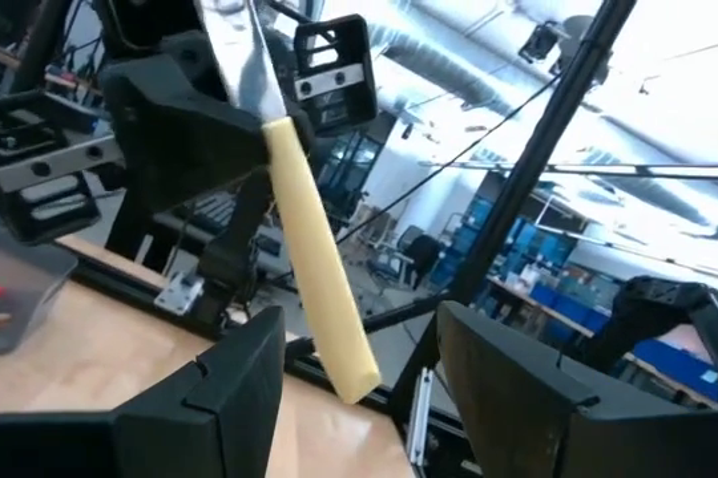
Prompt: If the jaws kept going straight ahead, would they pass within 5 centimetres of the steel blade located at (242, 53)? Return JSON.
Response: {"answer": false}

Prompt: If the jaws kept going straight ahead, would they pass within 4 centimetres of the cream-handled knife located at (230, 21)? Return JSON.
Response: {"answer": false}

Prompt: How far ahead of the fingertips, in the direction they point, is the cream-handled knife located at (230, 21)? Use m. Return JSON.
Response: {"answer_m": 0.055}

